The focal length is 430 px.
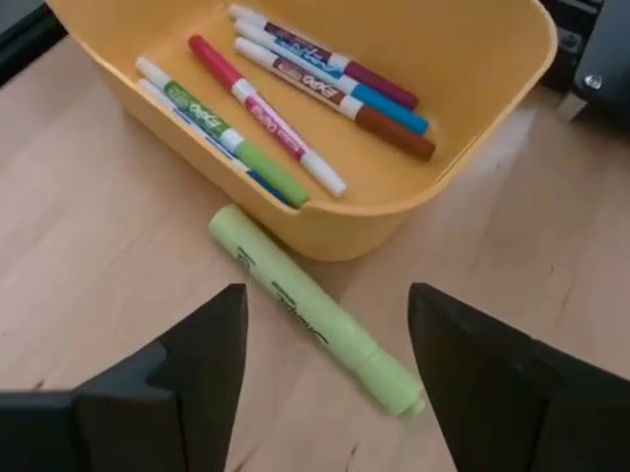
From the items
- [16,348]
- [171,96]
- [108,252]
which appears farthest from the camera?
[171,96]

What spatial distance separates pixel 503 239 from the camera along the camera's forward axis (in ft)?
0.766

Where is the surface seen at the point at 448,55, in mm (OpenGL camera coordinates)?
(69, 94, -228)

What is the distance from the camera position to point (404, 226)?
22.9cm

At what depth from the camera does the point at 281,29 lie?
26.1 cm

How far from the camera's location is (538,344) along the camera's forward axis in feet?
0.247

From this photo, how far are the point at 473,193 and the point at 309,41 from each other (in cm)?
13.8

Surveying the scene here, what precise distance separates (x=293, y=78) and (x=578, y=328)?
20.2cm

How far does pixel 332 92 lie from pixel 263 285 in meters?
0.121

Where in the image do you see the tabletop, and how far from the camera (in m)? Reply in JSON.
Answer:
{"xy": [20, 264], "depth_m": 0.192}

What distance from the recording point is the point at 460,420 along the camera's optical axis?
3.22 inches

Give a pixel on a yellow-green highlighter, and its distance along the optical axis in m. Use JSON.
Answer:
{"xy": [314, 312], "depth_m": 0.187}

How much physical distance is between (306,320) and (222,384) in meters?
0.099

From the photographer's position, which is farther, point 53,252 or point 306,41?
point 306,41

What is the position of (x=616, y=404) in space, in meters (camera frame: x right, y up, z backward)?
(0.034, -0.019, -0.051)

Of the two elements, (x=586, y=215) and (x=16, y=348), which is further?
(x=586, y=215)

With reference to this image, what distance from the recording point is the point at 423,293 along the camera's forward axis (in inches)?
3.87

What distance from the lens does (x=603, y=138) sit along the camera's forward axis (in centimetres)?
27.6

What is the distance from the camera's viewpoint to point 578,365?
69 millimetres
